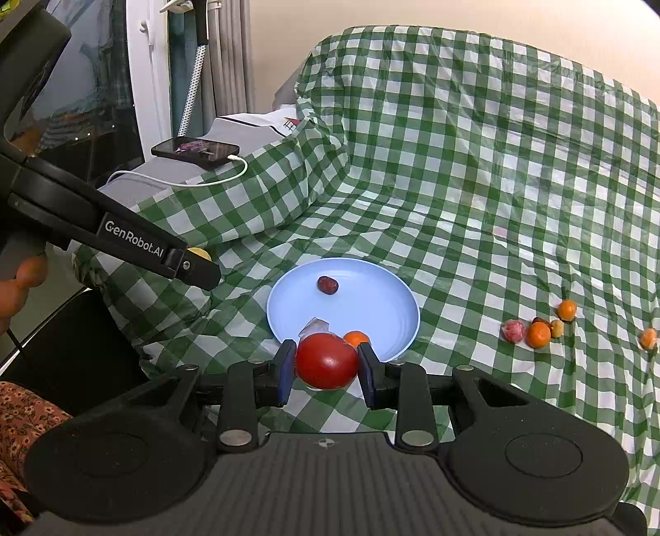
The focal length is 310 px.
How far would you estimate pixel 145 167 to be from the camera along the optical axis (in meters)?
0.42

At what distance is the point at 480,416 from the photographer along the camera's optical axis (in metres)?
0.06

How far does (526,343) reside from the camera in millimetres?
370

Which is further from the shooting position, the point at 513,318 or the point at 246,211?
the point at 246,211

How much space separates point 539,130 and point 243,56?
990 mm

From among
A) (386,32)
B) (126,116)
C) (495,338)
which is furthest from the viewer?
(126,116)

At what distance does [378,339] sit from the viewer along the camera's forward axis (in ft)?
1.23

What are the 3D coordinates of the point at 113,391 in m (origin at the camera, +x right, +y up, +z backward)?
(-0.257, -0.140, -0.285)

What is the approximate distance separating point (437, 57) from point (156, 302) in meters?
0.74

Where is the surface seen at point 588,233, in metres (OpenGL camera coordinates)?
(0.580, 0.092, -0.496)

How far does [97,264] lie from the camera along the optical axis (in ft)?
0.94

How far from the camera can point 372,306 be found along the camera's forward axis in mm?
421

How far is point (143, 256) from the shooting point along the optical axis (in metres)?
0.11

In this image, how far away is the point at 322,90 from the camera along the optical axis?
0.69 meters

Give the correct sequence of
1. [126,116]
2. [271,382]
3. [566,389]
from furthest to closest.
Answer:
[126,116] → [566,389] → [271,382]

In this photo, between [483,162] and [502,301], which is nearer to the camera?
[502,301]

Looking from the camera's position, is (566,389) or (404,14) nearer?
(566,389)

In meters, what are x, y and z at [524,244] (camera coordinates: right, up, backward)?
(0.414, 0.065, -0.552)

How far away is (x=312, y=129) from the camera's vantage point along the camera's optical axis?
1.856ft

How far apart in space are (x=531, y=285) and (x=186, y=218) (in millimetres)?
564

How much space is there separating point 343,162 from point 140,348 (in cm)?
58.7

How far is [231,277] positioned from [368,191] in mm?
398

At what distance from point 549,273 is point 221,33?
45.23 inches
